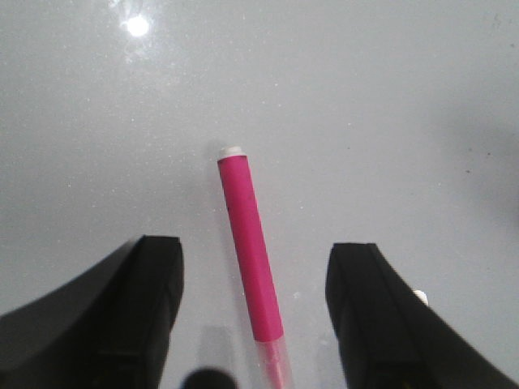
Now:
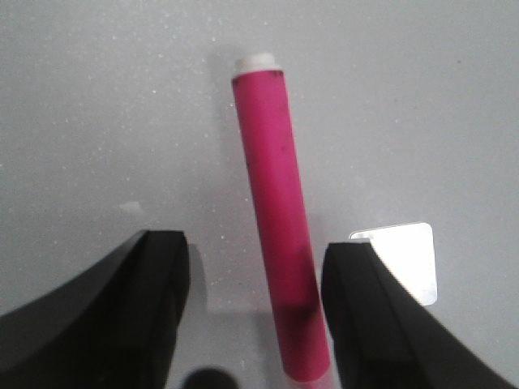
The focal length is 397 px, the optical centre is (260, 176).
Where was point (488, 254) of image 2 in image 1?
hidden
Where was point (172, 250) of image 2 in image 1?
on the gripper
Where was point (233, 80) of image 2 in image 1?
[218, 161]
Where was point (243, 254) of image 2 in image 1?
[227, 266]
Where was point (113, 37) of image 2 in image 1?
[151, 138]
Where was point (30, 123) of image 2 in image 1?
[101, 188]
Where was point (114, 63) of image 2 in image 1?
[151, 152]
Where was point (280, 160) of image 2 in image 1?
[247, 204]
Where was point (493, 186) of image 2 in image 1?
[382, 221]
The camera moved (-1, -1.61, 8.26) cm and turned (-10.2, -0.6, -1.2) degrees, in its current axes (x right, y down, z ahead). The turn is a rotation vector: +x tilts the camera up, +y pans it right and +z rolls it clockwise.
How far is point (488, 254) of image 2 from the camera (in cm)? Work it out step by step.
Match in image 1: hidden, so can't triangulate
Depth by eye ≈ 13.8 cm
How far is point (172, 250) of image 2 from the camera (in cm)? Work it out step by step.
Match in image 1: it moves with the camera, so can't triangulate
Depth by eye ≈ 10.3 cm
